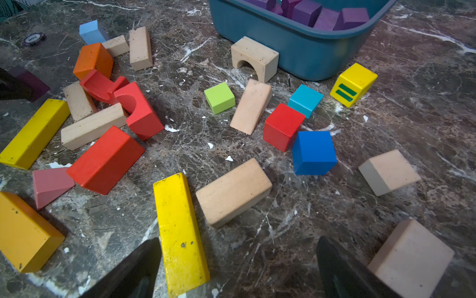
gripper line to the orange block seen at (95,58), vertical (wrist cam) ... up 9.4 cm
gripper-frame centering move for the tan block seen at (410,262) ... right 12.6 cm and down 3.2 cm
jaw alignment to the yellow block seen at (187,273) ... left 3.8 cm and down 4.6 cm
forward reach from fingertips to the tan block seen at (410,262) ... 1.4 cm
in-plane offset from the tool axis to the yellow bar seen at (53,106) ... left 24.6 cm and up 4.1 cm
